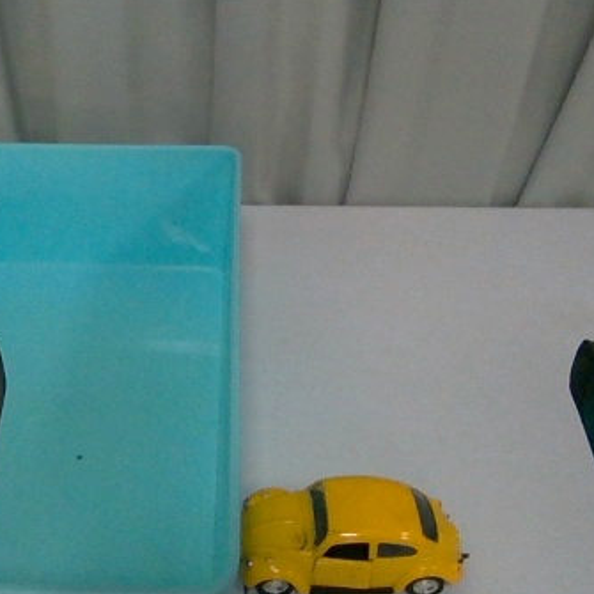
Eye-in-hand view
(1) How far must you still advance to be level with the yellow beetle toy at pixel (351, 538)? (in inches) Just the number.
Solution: 4.6
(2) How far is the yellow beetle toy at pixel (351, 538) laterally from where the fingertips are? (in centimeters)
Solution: 5.2 to the right
